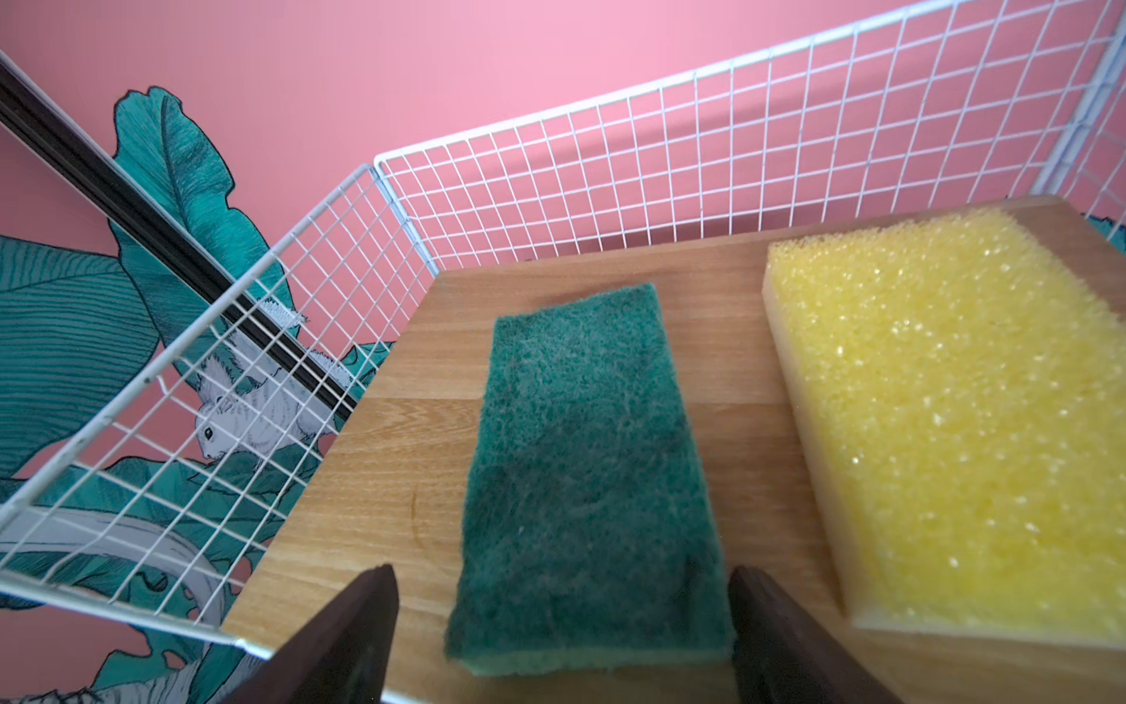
Question: Let me know whether the green sponge at pixel (x=592, y=573) exceeds 1 inch in width. (yes/no)
Answer: yes

Question: Not the pixel distance, the real one: how far is the green sponge at pixel (x=592, y=573) from the yellow sponge at pixel (x=952, y=353)?
Answer: 4.1 inches

Question: depth from camera for the green sponge at pixel (x=592, y=573)
Answer: 3.8 inches

Question: I need the length of the green sponge at pixel (x=592, y=573).
Answer: 4.3 inches

